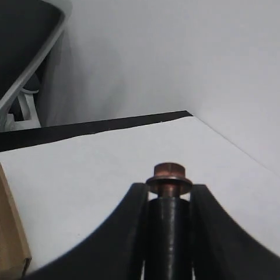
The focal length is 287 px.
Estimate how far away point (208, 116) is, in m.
0.814
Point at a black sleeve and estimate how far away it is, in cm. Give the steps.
Position in the image: (168, 233)
Endpoints: (147, 238), (190, 238)
Span in pixels = 190 − 147 = 43 px
True span ≈ 1.6 cm
Distance from the camera = focal length × true span ÷ span in pixels = 287 × 1.6 ÷ 43 = 10.7 cm
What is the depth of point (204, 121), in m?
0.826
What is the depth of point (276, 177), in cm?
70.8
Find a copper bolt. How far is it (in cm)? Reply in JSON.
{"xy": [169, 177], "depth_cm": 11.1}
